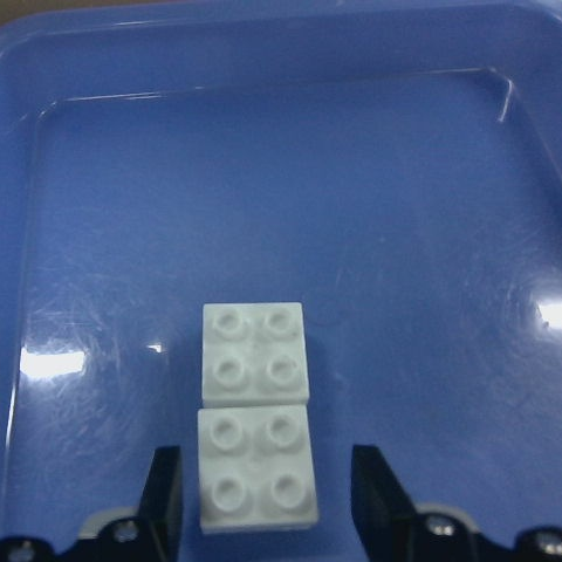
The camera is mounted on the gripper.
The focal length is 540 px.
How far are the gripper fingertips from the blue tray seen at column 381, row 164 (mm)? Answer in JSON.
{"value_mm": 139}
